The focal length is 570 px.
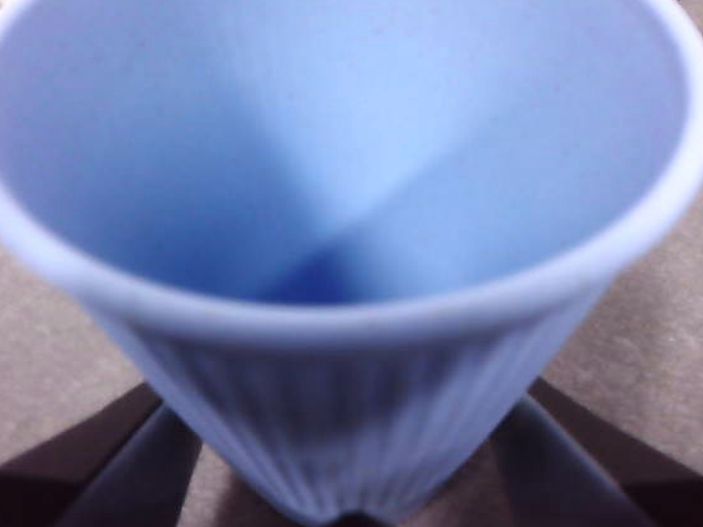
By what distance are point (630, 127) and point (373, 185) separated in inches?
2.19

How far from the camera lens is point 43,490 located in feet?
0.23

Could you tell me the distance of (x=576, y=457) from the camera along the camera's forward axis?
0.295ft

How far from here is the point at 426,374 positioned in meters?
0.05

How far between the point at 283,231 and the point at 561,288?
83mm

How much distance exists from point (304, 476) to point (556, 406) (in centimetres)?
5.0

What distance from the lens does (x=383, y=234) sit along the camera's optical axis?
12.5 cm

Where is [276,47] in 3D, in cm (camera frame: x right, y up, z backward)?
(-1.3, 3.6, -9.6)

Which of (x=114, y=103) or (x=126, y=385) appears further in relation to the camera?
(x=126, y=385)

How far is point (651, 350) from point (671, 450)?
26 millimetres

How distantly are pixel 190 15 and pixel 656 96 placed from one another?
6.5cm

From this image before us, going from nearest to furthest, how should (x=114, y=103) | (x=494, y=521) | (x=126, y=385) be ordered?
(x=114, y=103) < (x=494, y=521) < (x=126, y=385)

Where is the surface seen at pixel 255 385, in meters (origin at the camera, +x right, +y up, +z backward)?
(-0.009, -0.011, -0.053)

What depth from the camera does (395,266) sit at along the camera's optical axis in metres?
0.13

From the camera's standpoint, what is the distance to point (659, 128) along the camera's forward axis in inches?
2.55

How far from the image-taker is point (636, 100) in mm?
70

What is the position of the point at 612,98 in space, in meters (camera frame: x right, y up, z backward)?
(0.034, 0.021, -0.074)

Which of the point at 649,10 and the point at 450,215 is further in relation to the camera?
the point at 450,215

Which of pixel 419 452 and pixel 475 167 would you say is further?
pixel 475 167

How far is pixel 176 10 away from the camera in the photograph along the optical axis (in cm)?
8.5

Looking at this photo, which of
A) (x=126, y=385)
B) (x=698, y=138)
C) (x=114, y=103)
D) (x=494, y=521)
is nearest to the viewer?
(x=698, y=138)

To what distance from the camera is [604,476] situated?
0.08 meters

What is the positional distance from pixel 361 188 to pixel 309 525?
0.07m
